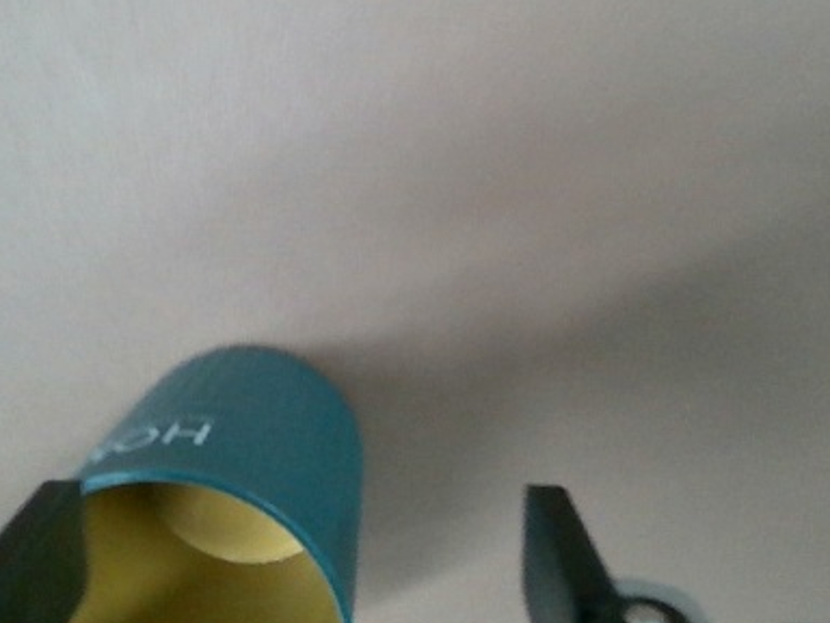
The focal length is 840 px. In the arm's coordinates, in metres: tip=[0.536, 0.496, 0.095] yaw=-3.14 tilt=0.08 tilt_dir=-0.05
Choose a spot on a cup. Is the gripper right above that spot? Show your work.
Cup: at (225, 485)
Going straight down, the gripper lands at: (357, 357)
Error right in the image: about -0.020 m
Error up in the image: about -0.001 m
Image right, in the arm's axes = (cos(yaw), sin(yaw)) = (cos(-3.14), sin(-3.14)) = (-1.000, -0.002)
Image up, in the arm's axes = (-sin(yaw), cos(yaw)) = (0.002, -1.000)
Move = error right * image right + error up * image up = -0.020 * (-1.000, -0.002) + (-0.001) * (0.002, -1.000) = (0.020, 0.001) m
Goal = tip + move = (0.536, 0.496) + (0.020, 0.001) = (0.556, 0.497) m
Distance to move = sqrt(0.020^2 + 0.001^2) = 0.02002 m
Lined up (within 0.02 m)? 0.02002 >= 0.02, so no
